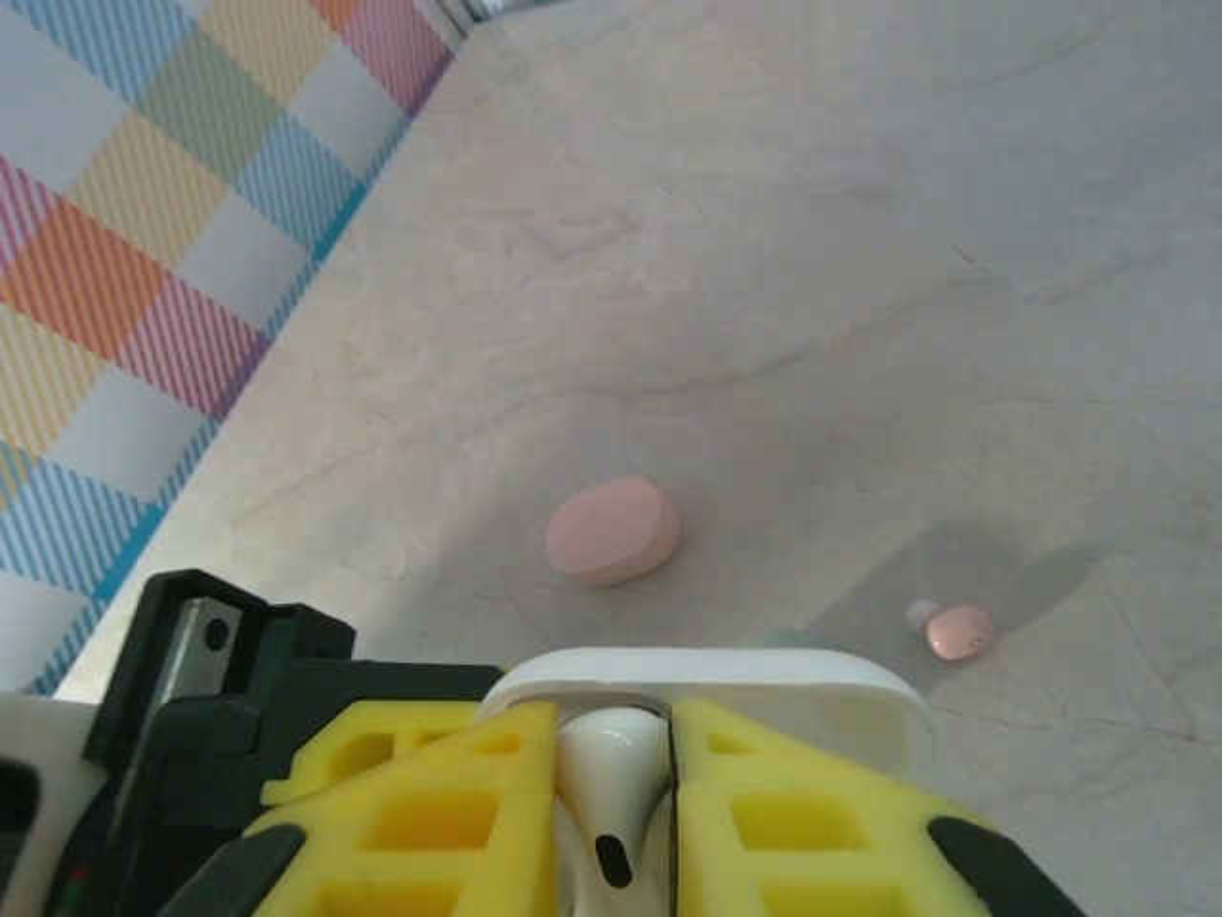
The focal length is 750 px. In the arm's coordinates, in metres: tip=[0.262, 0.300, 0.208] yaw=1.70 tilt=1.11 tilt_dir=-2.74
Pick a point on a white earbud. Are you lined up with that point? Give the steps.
White earbud: pixel (611, 814)
Spot straight below the gripper: (614, 744)
Offset right in the image ≈ 0.004 m
Offset up in the image ≈ -0.010 m
Image right, in the arm's axes = (cos(yaw), sin(yaw)) = (cos(1.70), sin(1.70)) = (-0.129, 0.992)
Image up, in the arm's axes = (-sin(yaw), cos(yaw)) = (-0.992, -0.129)
Move = offset right × image right + offset up × image up = 0.004 × (-0.129, 0.992) + (-0.010) × (-0.992, -0.129) = (0.009, 0.005) m
New position = tip + move = (0.262, 0.300) + (0.009, 0.005) = (0.271, 0.305) m
Length of the move = √(0.009² + 0.005²) = 0.010 m
Lined up (within 0.02 m)? 0.010 < 0.02, so yes
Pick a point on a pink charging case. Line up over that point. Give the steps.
Pink charging case: pixel (611, 532)
Spot straight below the gripper: (614, 744)
Offset right in the image ≈ -0.092 m
Offset up in the image ≈ 0.131 m
Image right, in the arm's axes = (cos(yaw), sin(yaw)) = (cos(1.70), sin(1.70)) = (-0.129, 0.992)
Image up, in the arm's axes = (-sin(yaw), cos(yaw)) = (-0.992, -0.129)
Move = offset right × image right + offset up × image up = -0.092 × (-0.129, 0.992) + 0.131 × (-0.992, -0.129) = (-0.118, -0.108) m
New position = tip + move = (0.262, 0.300) + (-0.118, -0.108) = (0.144, 0.192) m
Length of the move = √((-0.118)² + (-0.108)²) = 0.160 m
Already lined up (within 0.02 m)? 0.160 ≥ 0.02, so no
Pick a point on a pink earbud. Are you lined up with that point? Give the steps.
Pink earbud: pixel (955, 629)
Spot straight below the gripper: (614, 744)
Offset right in the image ≈ 0.031 m
Offset up in the image ≈ 0.068 m
Image right, in the arm's axes = (cos(yaw), sin(yaw)) = (cos(1.70), sin(1.70)) = (-0.129, 0.992)
Image up, in the arm's axes = (-sin(yaw), cos(yaw)) = (-0.992, -0.129)
Move = offset right × image right + offset up × image up = 0.031 × (-0.129, 0.992) + 0.068 × (-0.992, -0.129) = (-0.071, 0.022) m
New position = tip + move = (0.262, 0.300) + (-0.071, 0.022) = (0.191, 0.322) m
Length of the move = √((-0.071)² + 0.022²) = 0.074 m
Lined up (within 0.02 m)? 0.074 ≥ 0.02, so no
